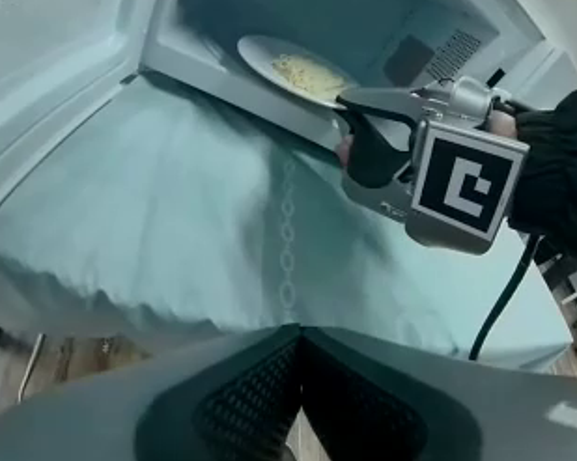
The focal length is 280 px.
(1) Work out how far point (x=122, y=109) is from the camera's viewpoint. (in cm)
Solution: Around 20.6 cm.
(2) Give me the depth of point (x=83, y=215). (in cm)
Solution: Close to 14.6 cm.
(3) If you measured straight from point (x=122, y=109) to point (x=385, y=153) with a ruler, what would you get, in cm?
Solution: I get 21.9 cm.
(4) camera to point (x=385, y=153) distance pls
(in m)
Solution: 0.196 m, roughly.
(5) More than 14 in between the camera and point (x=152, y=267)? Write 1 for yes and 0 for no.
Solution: 0
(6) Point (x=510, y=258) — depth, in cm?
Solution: Close to 45.9 cm.
